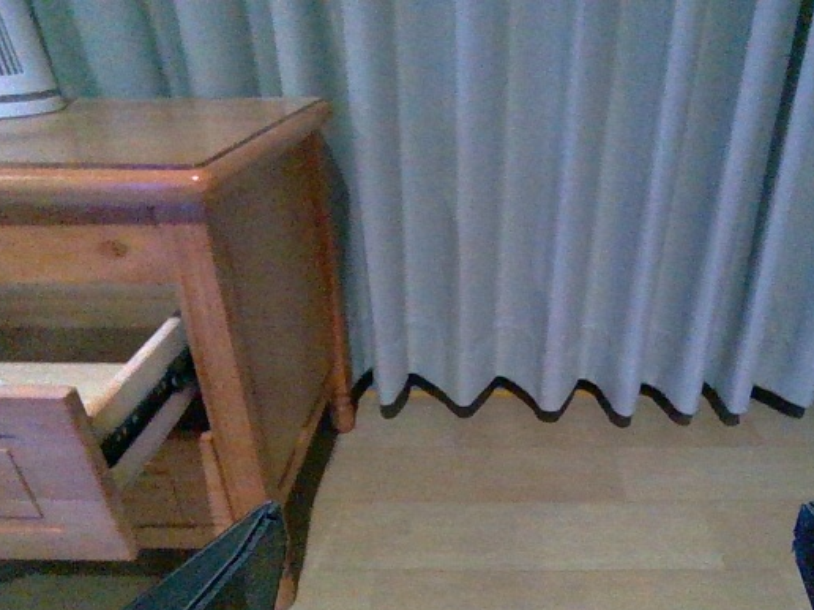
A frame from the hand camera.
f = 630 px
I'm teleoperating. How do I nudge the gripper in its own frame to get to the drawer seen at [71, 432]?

Left 27.1 cm / down 15.4 cm / forward 25.1 cm

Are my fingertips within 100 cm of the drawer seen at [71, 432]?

Yes

